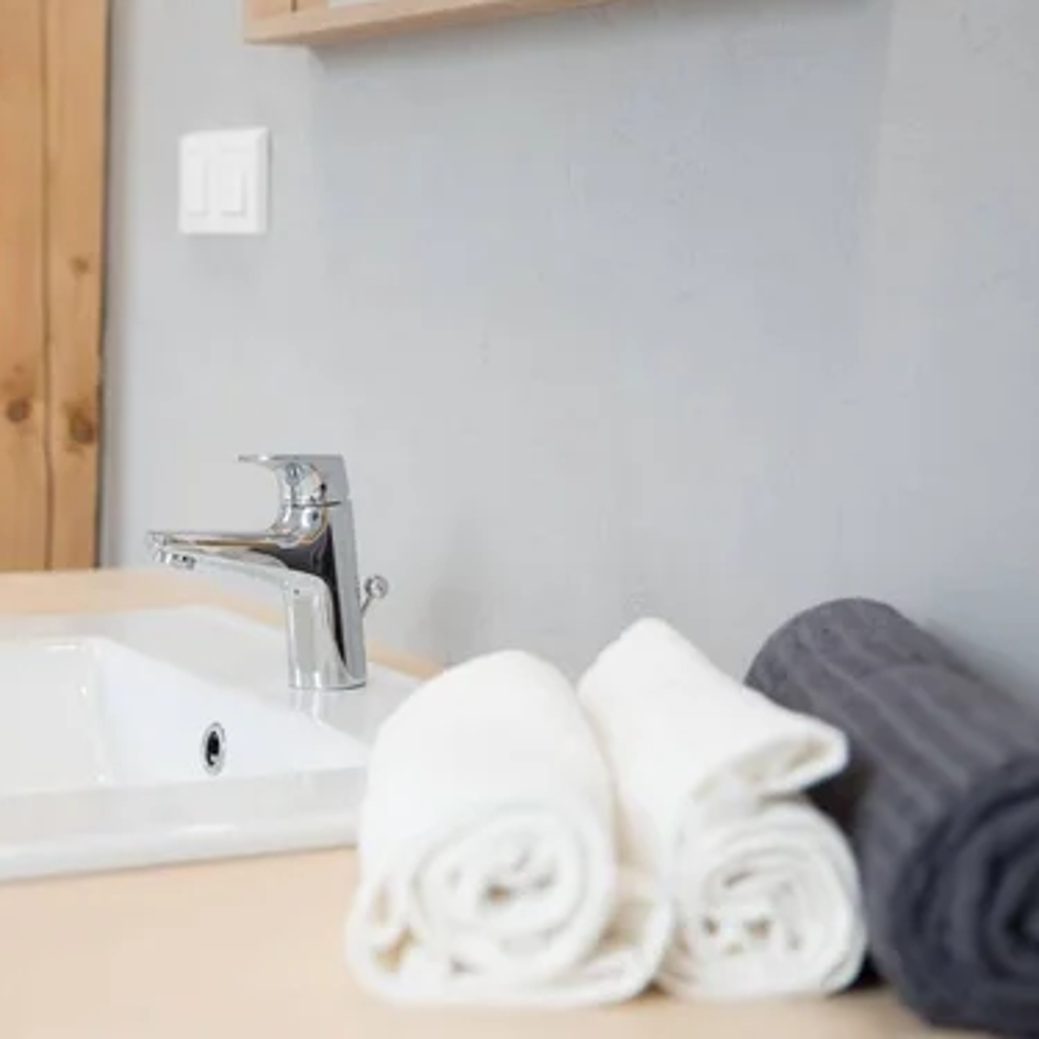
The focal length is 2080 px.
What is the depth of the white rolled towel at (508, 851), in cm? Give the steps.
Edge pixels: (506, 651), (506, 1005)
Real span ≈ 13.4 cm
Apparent span = 1005 − 651 = 354 px
Distance from the camera = focal length × real span / apparent span = 2080 × 13.4 / 354 = 78.7 cm
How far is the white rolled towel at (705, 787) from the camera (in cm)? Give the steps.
Edge pixels: (662, 620), (767, 997)
Real span ≈ 14.8 cm
Apparent span = √((767 − 662)² + (997 − 620)²) = 391 px
Distance from the camera = focal length × real span / apparent span = 2080 × 14.8 / 391 = 78.7 cm
